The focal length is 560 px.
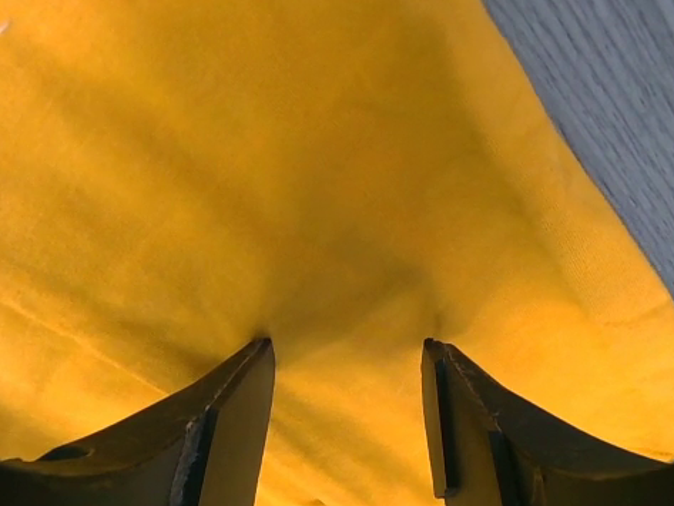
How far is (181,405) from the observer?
95mm

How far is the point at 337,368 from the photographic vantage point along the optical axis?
15.7cm

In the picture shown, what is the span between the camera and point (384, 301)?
0.148m

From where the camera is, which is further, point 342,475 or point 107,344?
point 342,475

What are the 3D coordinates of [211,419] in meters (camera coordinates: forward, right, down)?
(0.089, -0.020, 0.027)

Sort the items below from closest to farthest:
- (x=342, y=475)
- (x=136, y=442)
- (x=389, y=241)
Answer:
(x=136, y=442) → (x=389, y=241) → (x=342, y=475)

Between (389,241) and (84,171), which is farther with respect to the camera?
(389,241)

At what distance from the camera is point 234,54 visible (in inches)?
4.37

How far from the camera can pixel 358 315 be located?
0.149 metres

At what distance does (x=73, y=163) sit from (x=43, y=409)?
0.071 m

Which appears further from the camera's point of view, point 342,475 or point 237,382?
point 342,475

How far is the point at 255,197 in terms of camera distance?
0.418 feet

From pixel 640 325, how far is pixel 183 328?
0.138 meters

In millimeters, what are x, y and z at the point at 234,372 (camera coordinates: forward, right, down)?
(114, -21, 25)

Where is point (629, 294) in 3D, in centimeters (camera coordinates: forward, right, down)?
(16.3, 8.7, 1.2)

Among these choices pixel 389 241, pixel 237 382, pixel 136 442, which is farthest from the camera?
pixel 389 241

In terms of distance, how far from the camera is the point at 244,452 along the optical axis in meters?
0.113

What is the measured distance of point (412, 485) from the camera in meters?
0.187

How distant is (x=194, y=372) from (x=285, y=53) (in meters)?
0.084

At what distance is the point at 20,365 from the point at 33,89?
0.070m

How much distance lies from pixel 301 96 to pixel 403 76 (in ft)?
0.071

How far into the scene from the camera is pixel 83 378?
0.144m

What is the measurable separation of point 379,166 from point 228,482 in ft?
0.242
